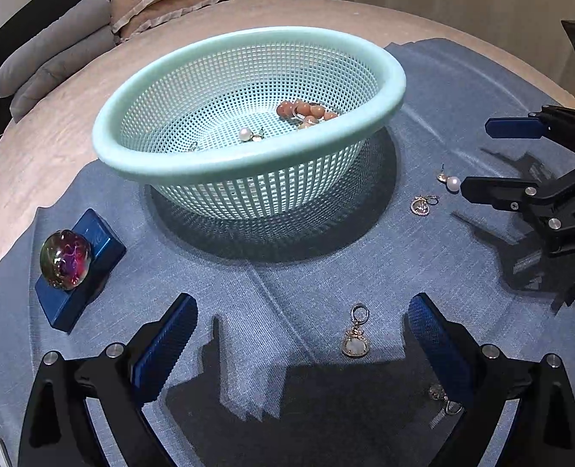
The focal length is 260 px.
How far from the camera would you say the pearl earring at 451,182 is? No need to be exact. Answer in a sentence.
The camera is separated from the pearl earring at 451,182 by 17 cm.

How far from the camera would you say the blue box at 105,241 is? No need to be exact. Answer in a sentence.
The camera is separated from the blue box at 105,241 by 15 cm.

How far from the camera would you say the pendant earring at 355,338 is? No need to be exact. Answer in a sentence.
The camera is separated from the pendant earring at 355,338 by 13 cm.

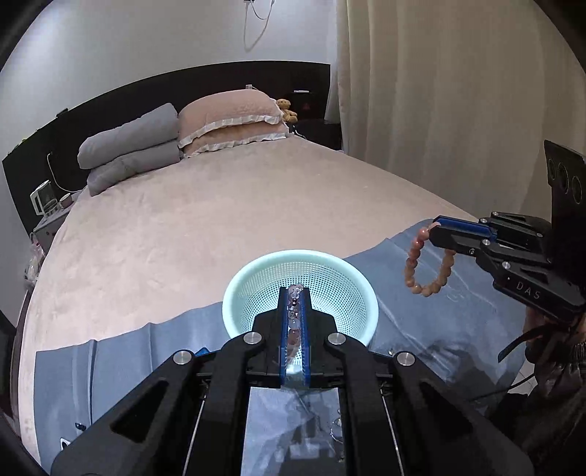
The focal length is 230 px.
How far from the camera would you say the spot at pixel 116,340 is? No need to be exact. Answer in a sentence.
The camera is separated from the spot at pixel 116,340 by 29 cm.

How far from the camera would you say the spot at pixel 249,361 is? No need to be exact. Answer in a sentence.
The camera is separated from the spot at pixel 249,361 by 7 cm.

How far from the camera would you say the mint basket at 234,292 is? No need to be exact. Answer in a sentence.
The camera is separated from the mint basket at 234,292 by 30 cm.

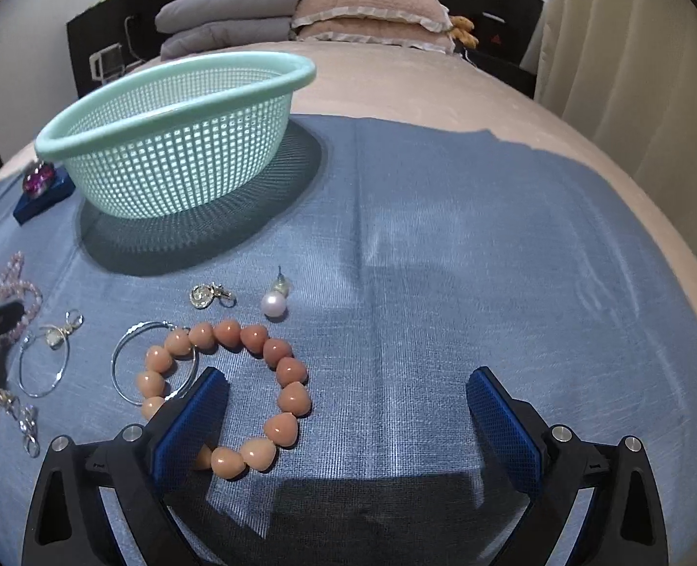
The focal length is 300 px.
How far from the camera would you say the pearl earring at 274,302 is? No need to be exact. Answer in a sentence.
The camera is separated from the pearl earring at 274,302 by 12 cm.

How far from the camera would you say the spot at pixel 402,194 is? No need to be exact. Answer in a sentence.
The camera is separated from the spot at pixel 402,194 by 18 cm.

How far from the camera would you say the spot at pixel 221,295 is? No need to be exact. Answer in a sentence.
The camera is separated from the spot at pixel 221,295 by 13 cm.

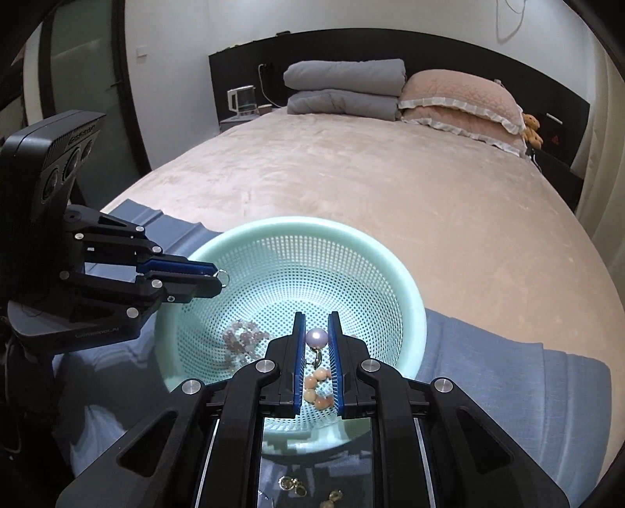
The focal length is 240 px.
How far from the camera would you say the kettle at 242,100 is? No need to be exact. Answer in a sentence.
The camera is separated from the kettle at 242,100 by 138 cm.

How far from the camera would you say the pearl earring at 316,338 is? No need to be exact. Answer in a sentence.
The camera is separated from the pearl earring at 316,338 by 11 cm.

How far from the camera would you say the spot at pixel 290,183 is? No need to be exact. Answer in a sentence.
The camera is separated from the spot at pixel 290,183 by 46 cm.

